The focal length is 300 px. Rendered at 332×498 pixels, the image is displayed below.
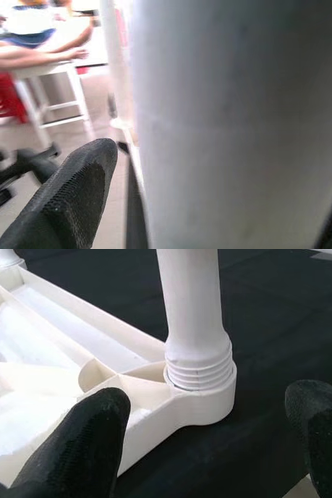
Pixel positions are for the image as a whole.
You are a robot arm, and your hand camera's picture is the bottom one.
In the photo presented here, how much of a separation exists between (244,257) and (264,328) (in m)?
0.26

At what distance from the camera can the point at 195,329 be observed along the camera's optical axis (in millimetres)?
181

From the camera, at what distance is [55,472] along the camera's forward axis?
6.3 cm

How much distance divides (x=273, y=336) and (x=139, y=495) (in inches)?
8.56

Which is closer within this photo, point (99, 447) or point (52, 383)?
point (99, 447)

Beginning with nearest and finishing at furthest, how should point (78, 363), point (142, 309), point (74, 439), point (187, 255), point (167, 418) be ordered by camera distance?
point (74, 439) → point (187, 255) → point (167, 418) → point (78, 363) → point (142, 309)

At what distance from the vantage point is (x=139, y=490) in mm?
195

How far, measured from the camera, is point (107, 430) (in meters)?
0.08

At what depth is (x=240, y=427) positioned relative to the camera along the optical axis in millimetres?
224

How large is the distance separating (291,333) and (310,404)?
0.26 meters

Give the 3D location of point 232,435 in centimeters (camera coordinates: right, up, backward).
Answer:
(5.0, -4.6, -21.9)

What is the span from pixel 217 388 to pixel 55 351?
7.18 inches

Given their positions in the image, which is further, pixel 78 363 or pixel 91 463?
pixel 78 363

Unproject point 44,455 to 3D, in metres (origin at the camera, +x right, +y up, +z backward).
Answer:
(-0.027, -0.018, -0.068)

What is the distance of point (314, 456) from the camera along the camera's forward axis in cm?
8.1

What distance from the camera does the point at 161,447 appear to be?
0.695ft

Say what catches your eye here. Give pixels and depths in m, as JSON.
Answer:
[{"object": "corner socket", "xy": [198, 394], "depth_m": 0.198}]

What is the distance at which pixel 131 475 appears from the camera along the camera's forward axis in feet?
0.66
